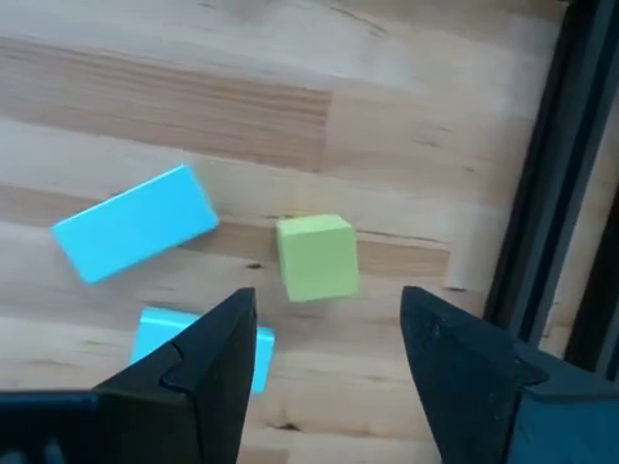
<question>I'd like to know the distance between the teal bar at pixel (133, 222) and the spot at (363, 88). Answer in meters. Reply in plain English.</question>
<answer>Estimated: 0.118 metres.</answer>
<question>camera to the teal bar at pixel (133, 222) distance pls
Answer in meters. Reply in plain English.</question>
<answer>It's roughly 0.172 metres from the lens.</answer>
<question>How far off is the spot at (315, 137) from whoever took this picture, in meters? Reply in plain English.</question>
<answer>I'd say 0.195 metres.</answer>
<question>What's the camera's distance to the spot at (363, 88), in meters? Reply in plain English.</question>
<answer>I'd say 0.195 metres.</answer>
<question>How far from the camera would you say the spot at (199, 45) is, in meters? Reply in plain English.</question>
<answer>0.180 metres.</answer>
